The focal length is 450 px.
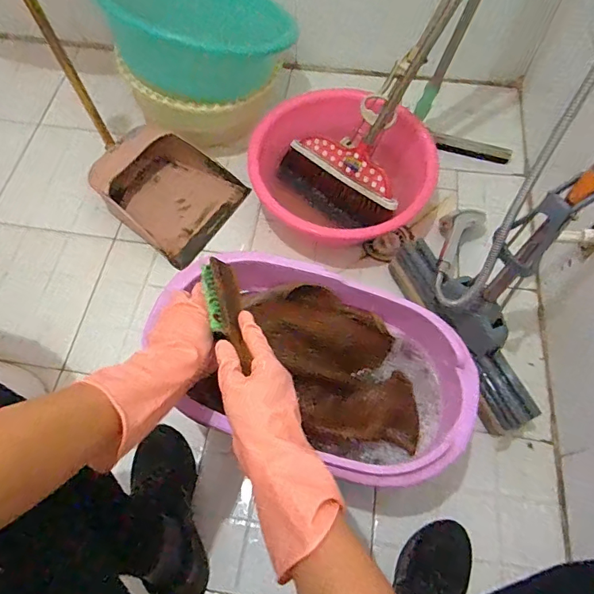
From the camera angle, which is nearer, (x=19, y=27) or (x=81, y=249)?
(x=81, y=249)

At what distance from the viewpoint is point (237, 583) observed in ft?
2.44

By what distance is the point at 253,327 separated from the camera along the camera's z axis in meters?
0.53

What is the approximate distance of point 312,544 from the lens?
0.36 metres

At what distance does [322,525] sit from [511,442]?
1.883 ft

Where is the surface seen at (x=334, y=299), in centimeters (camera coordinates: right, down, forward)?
(5.8, 0.4, 70.8)

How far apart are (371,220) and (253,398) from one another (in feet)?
1.99

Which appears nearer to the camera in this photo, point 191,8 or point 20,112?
point 191,8

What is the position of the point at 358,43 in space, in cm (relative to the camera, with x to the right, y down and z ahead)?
(16.8, -68.9, 122.8)

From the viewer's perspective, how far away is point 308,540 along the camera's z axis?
360 millimetres

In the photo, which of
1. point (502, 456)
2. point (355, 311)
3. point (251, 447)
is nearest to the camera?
point (251, 447)

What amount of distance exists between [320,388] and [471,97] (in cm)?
96.7

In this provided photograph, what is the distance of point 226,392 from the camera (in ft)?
1.52

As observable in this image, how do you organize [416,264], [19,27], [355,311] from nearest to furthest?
[355,311], [416,264], [19,27]

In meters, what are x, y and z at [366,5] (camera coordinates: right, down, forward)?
(0.180, -0.758, 1.174)

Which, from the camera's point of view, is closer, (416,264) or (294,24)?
(416,264)

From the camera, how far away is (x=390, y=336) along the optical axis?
0.71 meters

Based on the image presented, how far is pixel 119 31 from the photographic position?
1132 millimetres

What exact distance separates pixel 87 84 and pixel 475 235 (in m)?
1.25

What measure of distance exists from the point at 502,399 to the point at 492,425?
5.0 cm

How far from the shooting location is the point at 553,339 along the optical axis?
35.09 inches

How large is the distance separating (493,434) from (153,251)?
785 millimetres

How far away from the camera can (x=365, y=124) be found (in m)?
0.97
